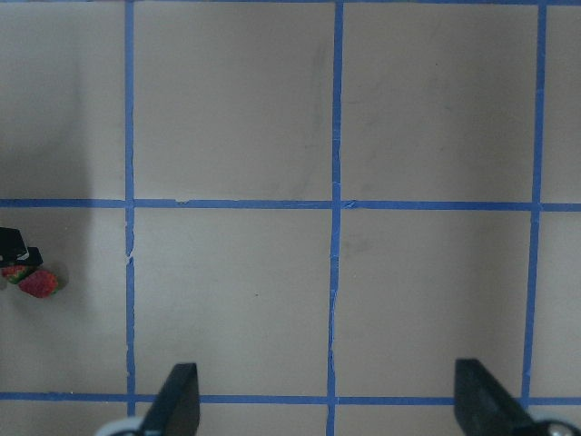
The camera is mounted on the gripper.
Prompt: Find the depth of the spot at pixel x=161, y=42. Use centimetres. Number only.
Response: 48.7

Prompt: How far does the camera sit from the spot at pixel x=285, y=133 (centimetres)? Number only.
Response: 49.4

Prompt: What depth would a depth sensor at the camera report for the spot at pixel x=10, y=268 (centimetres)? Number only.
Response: 47.4

